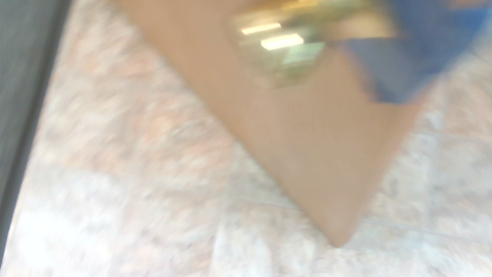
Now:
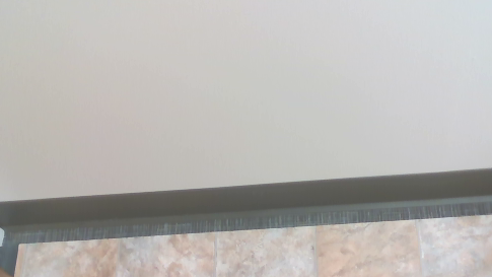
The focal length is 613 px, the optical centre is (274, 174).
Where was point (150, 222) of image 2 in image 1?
out of view
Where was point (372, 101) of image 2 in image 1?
out of view
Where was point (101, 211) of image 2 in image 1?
out of view
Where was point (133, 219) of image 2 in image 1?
out of view
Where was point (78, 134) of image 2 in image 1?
out of view
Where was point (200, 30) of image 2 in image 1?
out of view
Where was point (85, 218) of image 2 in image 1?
out of view
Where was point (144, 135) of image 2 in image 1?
out of view
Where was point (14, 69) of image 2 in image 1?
out of view
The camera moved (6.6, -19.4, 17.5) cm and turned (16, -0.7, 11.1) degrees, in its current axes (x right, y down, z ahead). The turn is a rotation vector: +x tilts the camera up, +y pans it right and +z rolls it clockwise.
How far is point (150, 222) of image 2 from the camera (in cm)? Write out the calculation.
Match in image 1: out of view, so can't triangulate
Estimated depth ≈ 125.3 cm
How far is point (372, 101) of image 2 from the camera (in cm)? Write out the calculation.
Match in image 1: out of view, so can't triangulate
Estimated depth ≈ 95.6 cm
